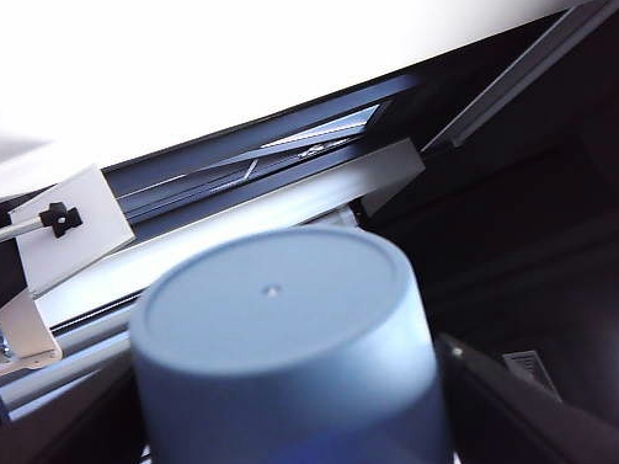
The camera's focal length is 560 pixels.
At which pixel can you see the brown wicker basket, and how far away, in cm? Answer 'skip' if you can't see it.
skip
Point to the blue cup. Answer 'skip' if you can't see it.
[289, 352]
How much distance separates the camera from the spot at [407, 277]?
10.4 cm
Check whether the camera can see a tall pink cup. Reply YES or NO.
NO
